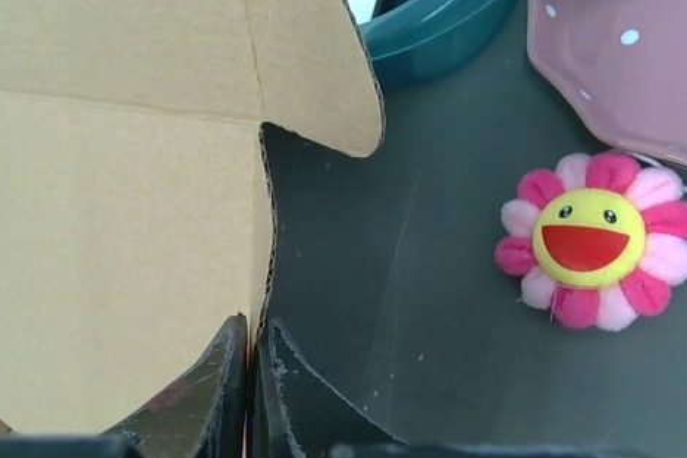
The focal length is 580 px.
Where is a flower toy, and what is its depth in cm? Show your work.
Location: (599, 226)
Edge pixels: (594, 324), (600, 154)
Span in pixels = √((600 − 594)² + (324 − 154)²) = 170 px
Real span ≈ 6.7 cm
Depth = focal length × real span ÷ span in pixels = 580 × 6.7 ÷ 170 = 22.9 cm
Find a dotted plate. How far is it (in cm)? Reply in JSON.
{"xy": [639, 47], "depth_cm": 23.9}
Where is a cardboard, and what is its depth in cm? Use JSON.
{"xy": [68, 226], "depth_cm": 22.7}
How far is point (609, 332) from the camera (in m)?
0.226
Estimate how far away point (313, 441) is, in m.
0.074
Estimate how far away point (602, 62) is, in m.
0.246
